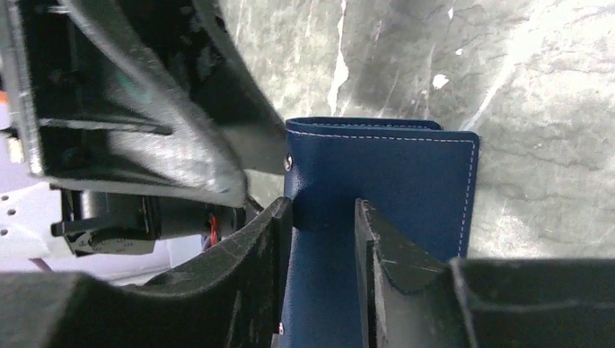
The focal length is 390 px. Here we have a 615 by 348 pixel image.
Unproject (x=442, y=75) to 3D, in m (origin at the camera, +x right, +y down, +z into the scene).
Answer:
(0.060, -0.044, 0.167)

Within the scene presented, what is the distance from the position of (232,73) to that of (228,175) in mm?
57

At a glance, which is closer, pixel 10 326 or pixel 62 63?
pixel 10 326

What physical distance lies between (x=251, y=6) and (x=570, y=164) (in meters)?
0.303

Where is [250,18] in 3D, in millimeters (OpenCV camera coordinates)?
(-51, -142, 353)

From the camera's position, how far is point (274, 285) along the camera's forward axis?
10.5 cm

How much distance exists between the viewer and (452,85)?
163 mm

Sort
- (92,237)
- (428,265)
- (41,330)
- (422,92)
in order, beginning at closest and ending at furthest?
(41,330) < (428,265) < (422,92) < (92,237)

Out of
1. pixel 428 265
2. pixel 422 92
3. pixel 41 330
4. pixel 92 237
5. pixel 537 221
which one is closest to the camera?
pixel 41 330

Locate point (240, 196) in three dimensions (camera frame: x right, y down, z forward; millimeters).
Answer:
(-23, 8, 138)

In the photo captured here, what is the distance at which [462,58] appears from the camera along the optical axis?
0.514 feet

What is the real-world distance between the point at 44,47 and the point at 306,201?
106 mm

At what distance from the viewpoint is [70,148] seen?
155 mm

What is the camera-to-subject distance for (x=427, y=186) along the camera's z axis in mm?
146

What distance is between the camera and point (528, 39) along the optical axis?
131mm

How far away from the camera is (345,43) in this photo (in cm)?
22.9

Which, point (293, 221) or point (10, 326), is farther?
point (293, 221)

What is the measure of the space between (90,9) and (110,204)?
0.980 feet

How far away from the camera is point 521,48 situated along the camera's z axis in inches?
5.28

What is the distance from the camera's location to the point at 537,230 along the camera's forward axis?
0.442ft

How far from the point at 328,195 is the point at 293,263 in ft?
0.099

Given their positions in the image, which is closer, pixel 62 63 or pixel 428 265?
pixel 428 265

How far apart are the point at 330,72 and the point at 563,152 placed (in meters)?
0.152
